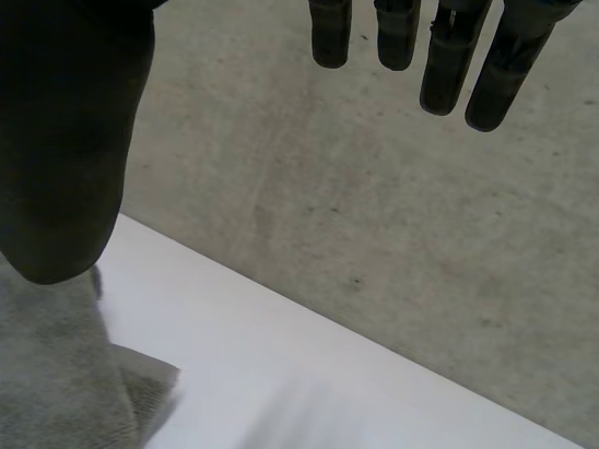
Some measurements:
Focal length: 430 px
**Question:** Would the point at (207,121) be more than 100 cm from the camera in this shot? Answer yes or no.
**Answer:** No

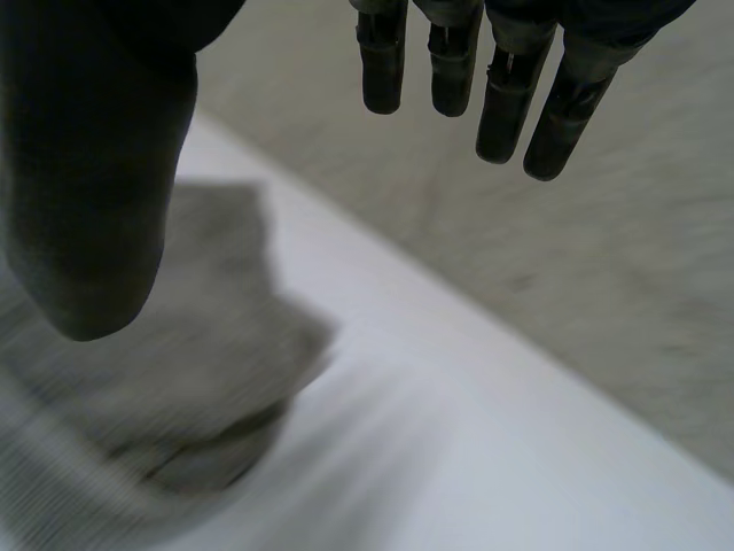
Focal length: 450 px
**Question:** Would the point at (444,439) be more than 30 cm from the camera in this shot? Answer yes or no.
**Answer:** Yes

